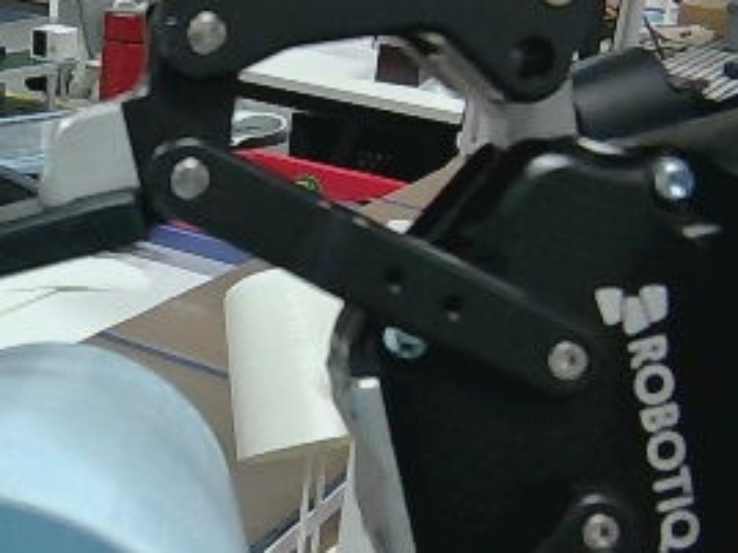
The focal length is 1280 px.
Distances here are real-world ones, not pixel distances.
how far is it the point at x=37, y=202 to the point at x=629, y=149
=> About 84 mm apart.
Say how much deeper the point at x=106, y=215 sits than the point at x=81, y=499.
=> Just about 31 mm.
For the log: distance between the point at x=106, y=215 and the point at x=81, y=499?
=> Close to 45 mm.
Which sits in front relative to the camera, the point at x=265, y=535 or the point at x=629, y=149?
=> The point at x=629, y=149.
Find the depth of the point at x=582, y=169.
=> 184 mm or so.
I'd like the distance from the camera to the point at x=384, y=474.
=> I'd estimate 184 mm.
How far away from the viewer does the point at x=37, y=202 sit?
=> Depth: 170 mm.
